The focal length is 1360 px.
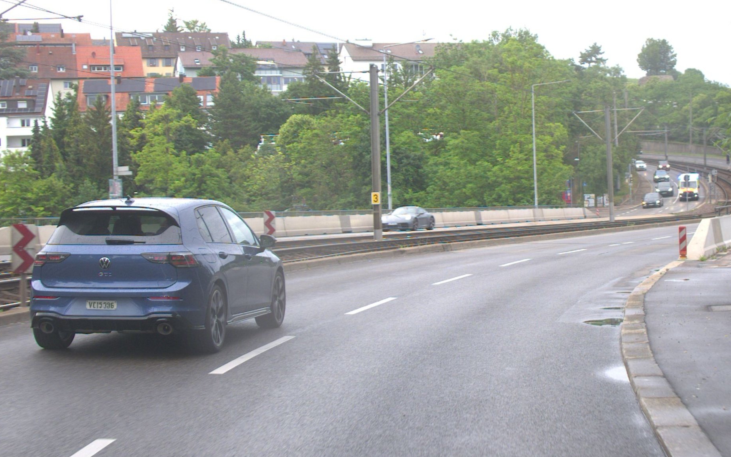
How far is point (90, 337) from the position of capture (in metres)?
11.6

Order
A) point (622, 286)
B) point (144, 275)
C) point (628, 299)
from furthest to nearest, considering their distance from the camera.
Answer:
point (622, 286) → point (628, 299) → point (144, 275)

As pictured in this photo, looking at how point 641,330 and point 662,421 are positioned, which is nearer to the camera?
point 662,421

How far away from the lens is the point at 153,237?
11.7m

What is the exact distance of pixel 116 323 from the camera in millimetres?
11463

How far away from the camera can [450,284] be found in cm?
2259

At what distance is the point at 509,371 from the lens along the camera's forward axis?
1146cm

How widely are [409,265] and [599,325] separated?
1277cm

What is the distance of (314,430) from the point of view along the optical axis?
28.8 ft

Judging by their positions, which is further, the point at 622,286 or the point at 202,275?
the point at 622,286

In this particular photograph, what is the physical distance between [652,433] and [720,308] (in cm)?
799

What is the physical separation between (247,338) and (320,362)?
2.28 m

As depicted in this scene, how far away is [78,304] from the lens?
38.0 feet

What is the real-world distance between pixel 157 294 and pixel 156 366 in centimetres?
64

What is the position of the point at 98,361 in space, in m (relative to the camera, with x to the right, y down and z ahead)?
(-2.31, 1.15, 11.76)

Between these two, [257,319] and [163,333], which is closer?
[163,333]

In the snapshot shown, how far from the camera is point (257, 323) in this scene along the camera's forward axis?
14528 millimetres

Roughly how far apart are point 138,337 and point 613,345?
4855mm

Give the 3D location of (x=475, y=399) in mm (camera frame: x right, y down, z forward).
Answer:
(817, 1258, 10063)

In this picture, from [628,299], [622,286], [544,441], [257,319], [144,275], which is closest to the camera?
[544,441]

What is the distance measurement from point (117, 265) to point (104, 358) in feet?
3.41

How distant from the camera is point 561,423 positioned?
29.7 ft

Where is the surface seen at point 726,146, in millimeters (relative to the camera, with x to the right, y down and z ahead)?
(4759, -1075, 17939)
